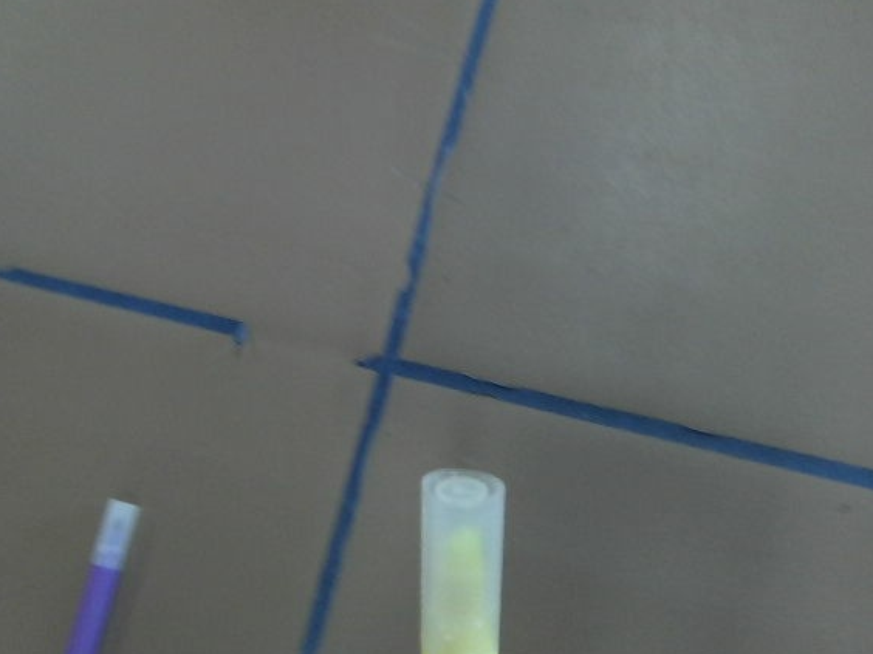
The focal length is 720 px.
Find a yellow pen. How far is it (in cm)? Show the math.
Pixel: (462, 500)
Opposite edges: (421, 602), (499, 602)
Size in the image = 499 − 421 = 78 px
True size ≈ 1.7 cm
Distance = focal length × true size / size in the image = 720 × 1.7 / 78 = 15.7 cm
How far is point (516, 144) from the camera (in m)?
0.42
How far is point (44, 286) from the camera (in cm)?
44.8
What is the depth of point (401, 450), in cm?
39.0
